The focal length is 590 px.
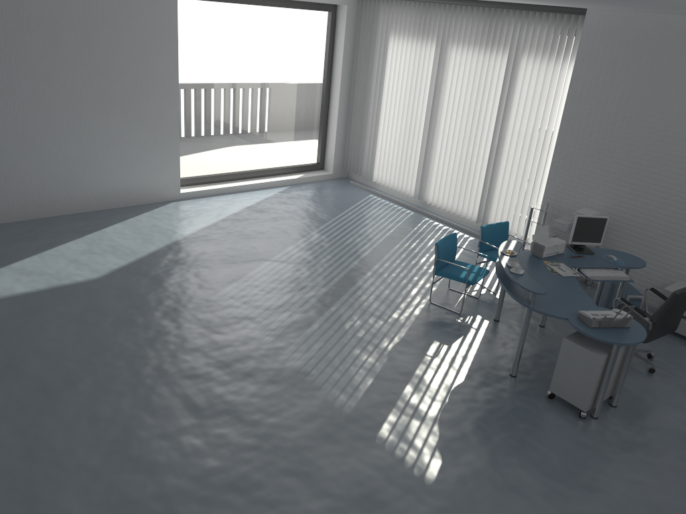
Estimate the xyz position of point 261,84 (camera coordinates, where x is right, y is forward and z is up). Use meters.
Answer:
(-1.33, 9.69, 2.81)

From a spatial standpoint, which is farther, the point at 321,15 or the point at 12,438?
the point at 321,15

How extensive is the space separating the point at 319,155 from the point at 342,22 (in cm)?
232

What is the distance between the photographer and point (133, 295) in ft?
20.3

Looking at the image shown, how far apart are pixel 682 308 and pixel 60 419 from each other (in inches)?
213

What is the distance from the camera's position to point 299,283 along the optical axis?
22.3ft

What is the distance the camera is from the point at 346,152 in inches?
427

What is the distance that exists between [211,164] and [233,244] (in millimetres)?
2469

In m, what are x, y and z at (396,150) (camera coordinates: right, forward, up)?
(0.90, 9.95, 1.79)

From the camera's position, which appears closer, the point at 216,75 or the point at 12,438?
the point at 12,438

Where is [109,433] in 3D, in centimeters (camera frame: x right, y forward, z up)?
(-168, 427, -127)

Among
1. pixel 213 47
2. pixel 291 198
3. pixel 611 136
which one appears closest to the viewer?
pixel 611 136

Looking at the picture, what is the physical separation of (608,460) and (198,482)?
3018 mm

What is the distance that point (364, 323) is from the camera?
609 cm

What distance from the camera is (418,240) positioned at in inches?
332

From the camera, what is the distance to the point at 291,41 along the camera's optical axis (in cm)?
976

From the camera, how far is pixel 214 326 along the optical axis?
576 centimetres

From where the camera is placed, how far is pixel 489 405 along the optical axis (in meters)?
4.99

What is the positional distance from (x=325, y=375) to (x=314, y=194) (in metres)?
5.25

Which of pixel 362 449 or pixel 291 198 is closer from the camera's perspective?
pixel 362 449

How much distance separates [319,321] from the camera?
6.04 m

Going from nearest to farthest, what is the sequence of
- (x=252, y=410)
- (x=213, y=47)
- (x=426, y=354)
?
1. (x=252, y=410)
2. (x=426, y=354)
3. (x=213, y=47)

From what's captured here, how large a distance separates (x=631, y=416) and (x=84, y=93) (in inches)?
286
